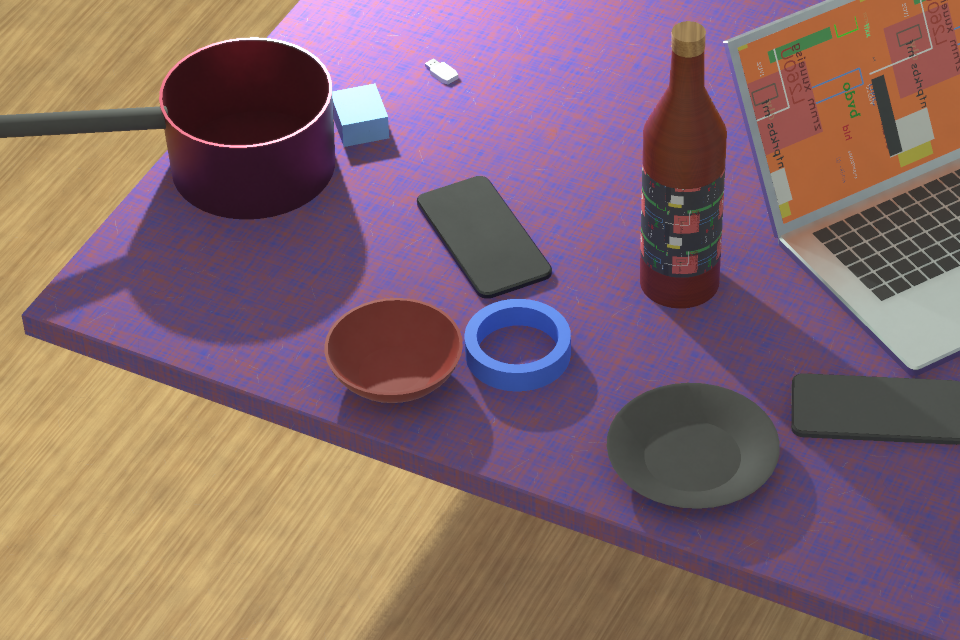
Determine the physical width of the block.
0.05 m wide.
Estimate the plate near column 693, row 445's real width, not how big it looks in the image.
About 0.15 m.
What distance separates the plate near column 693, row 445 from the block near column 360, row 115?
roughly 0.54 m
